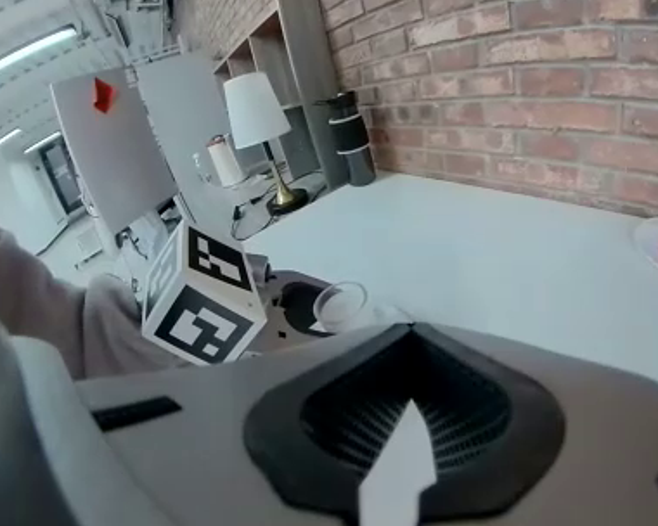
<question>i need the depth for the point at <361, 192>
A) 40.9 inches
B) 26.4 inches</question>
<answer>B</answer>
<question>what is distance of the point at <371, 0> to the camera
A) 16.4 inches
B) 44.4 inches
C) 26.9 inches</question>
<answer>A</answer>
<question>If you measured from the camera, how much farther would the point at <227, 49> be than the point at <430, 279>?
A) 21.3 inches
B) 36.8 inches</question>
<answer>B</answer>
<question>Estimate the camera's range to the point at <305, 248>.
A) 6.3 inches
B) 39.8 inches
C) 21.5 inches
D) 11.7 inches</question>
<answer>C</answer>
